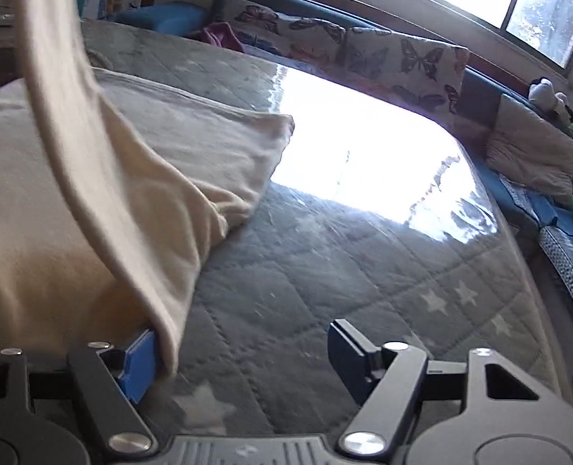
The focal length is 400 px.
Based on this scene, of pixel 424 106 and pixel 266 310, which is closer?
pixel 266 310

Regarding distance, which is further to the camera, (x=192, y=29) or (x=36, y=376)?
(x=192, y=29)

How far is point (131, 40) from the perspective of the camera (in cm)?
53.7

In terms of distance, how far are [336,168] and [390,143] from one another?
14.6 centimetres

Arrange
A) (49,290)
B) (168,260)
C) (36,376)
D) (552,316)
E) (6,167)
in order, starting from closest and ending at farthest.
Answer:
(36,376) < (49,290) < (168,260) < (6,167) < (552,316)

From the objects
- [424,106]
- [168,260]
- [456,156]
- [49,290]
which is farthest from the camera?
[424,106]

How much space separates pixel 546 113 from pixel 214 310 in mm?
2403

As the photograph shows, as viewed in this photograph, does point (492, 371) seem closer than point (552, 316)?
Yes

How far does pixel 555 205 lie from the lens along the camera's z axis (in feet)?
5.42

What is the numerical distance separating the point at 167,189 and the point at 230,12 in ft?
6.02

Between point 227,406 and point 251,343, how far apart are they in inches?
1.45

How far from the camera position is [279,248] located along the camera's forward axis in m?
0.25

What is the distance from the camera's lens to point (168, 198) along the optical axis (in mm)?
188

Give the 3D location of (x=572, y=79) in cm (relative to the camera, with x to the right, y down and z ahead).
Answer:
(224.6, -115.3, 231.0)

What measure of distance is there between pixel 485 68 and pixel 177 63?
219.7 centimetres

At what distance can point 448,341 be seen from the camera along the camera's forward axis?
8.91 inches

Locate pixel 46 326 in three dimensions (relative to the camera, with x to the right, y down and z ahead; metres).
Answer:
(-0.104, 0.042, 0.148)

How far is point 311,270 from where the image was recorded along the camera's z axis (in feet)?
0.79

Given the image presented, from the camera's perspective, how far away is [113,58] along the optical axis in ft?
1.47

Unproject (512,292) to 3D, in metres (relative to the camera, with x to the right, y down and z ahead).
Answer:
(0.193, 0.050, 0.297)

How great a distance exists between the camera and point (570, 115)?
6.113 feet

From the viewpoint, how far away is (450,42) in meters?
2.13

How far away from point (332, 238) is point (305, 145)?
14.5cm
